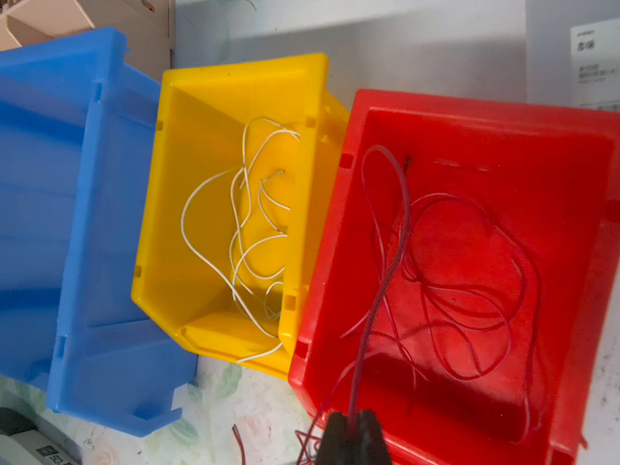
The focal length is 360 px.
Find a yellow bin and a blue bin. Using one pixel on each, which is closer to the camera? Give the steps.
Yellow bin: at (213, 99), depth ≈ 24.4 cm
Blue bin: at (40, 317), depth ≈ 30.3 cm
Compare the depths: 24.4 < 30.3
Closer: yellow bin
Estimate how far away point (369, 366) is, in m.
0.24
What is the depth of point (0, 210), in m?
0.28
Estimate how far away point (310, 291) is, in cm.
17.8
